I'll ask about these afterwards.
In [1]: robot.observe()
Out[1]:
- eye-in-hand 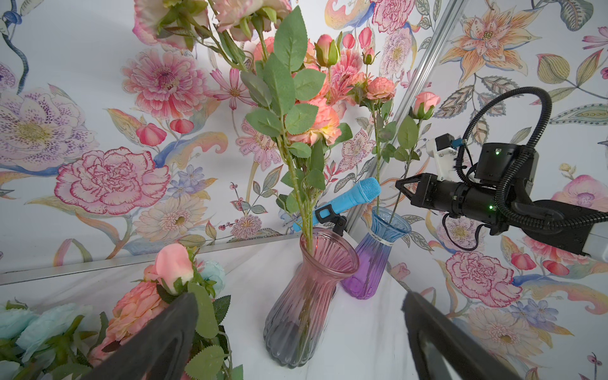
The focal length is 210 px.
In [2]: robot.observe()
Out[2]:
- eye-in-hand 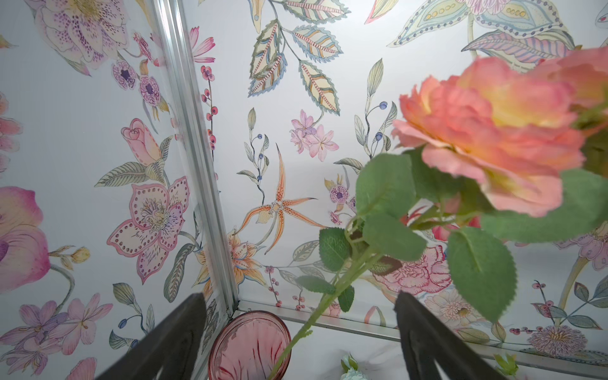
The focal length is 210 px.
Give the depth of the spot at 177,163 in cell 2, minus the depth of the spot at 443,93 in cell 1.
-27.2 cm

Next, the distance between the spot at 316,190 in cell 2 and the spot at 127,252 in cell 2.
32.7 cm

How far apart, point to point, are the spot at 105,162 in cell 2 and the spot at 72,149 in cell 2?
3.7 cm

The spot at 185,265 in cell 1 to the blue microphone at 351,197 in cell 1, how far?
33.2 cm

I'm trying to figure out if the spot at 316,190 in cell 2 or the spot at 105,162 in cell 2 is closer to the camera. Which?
the spot at 105,162 in cell 2

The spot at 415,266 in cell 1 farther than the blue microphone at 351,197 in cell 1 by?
25.7 cm

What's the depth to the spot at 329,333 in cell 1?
45.5 cm

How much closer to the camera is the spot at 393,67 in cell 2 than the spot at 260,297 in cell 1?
13.5 cm

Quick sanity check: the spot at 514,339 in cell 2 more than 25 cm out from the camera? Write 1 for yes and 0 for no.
1

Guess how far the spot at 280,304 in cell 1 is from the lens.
37.1 cm

